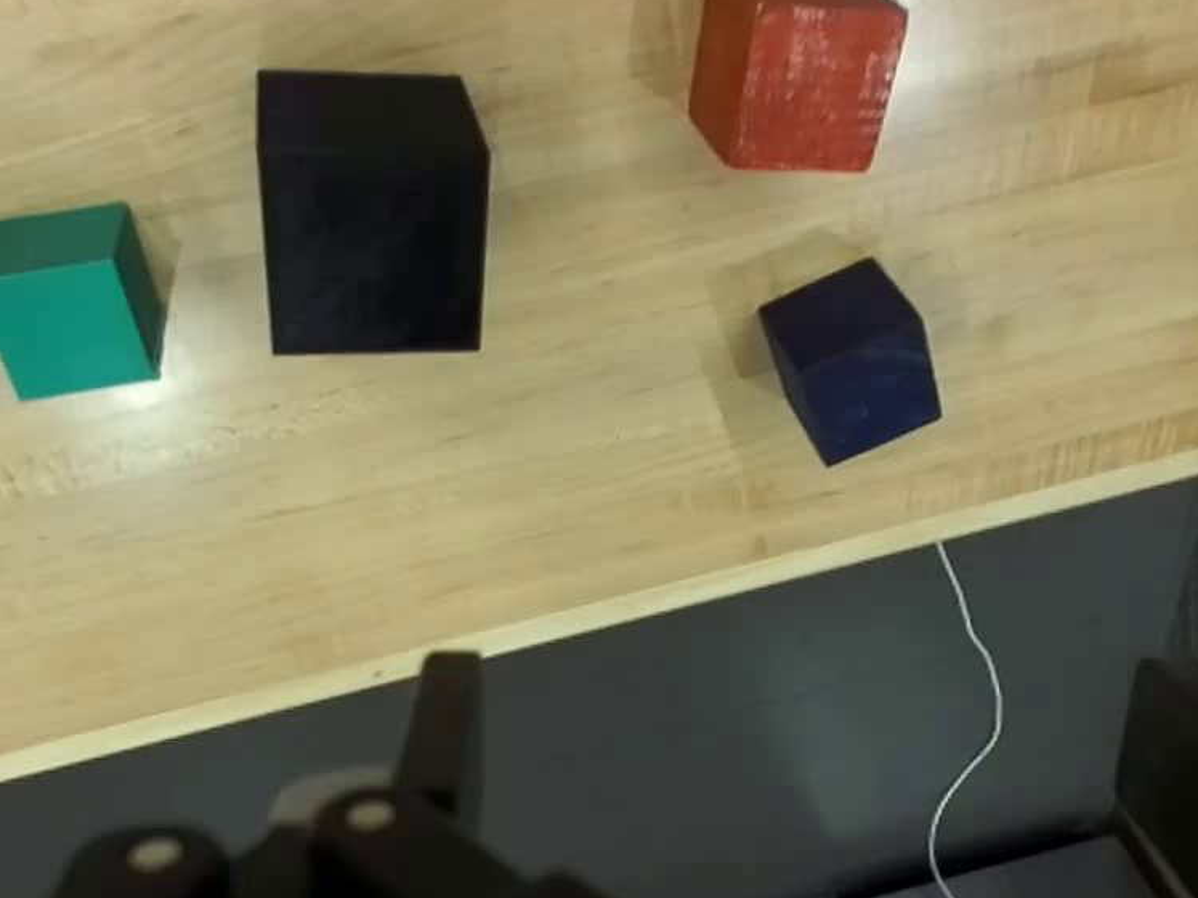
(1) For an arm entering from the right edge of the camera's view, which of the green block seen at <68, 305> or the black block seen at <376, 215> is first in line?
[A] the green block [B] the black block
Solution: B
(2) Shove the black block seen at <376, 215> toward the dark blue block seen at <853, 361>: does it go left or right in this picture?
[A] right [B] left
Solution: A
